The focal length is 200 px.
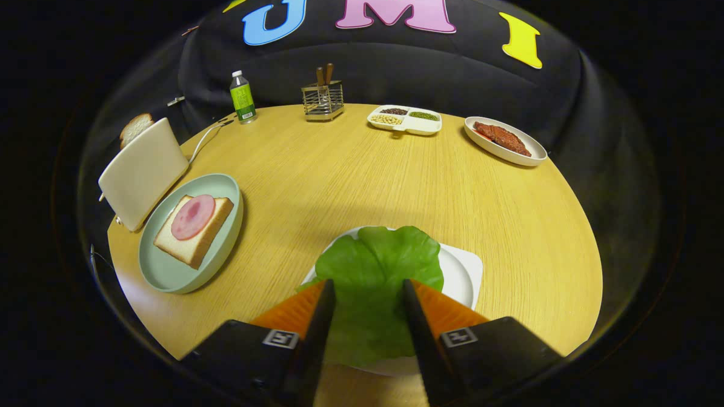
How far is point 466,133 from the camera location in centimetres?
39.1

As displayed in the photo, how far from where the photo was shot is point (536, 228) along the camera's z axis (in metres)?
0.189

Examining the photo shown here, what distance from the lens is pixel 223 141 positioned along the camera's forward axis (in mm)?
437

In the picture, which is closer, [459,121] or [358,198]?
[358,198]

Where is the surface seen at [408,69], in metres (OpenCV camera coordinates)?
(0.129, -0.457, 0.450)

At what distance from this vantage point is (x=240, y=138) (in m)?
0.429

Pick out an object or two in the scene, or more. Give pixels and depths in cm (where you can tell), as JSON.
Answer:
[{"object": "green lettuce leaf", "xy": [375, 260]}, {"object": "white tray", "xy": [463, 272], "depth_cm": 15.0}, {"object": "bread slice", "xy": [135, 127]}, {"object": "cream toaster", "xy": [142, 172]}, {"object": "pale green plate", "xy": [166, 272]}, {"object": "green-labelled bottle", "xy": [243, 97], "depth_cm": 43.0}]

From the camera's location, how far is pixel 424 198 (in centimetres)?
24.1

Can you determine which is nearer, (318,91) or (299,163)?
(299,163)

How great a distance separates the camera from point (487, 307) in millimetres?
126

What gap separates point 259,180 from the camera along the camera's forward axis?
0.284m

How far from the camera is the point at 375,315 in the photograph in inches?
4.76

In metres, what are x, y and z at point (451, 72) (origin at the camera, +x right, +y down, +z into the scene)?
(0.254, -0.449, 0.417)

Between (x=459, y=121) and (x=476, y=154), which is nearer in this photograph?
(x=476, y=154)

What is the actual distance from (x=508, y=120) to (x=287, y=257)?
0.740 m

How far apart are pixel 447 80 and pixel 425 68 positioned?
0.259ft

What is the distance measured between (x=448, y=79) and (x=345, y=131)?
0.382m

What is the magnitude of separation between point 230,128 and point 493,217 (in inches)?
29.46
